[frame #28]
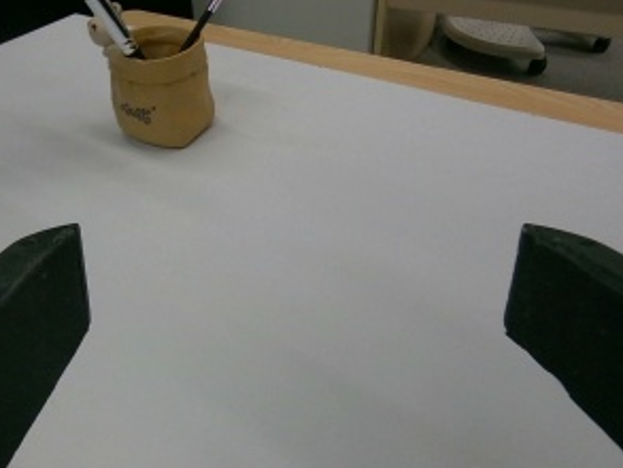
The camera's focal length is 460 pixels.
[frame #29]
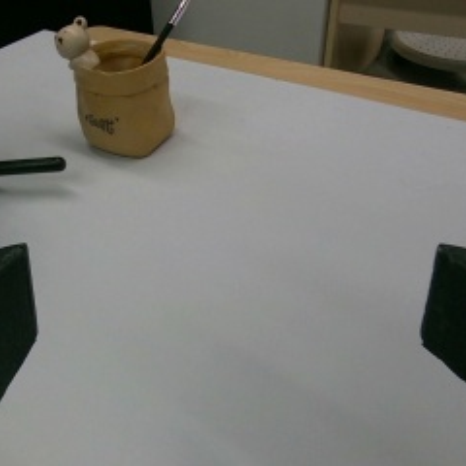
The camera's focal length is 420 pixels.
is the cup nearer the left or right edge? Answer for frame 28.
left
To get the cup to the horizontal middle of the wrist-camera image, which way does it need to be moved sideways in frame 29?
right
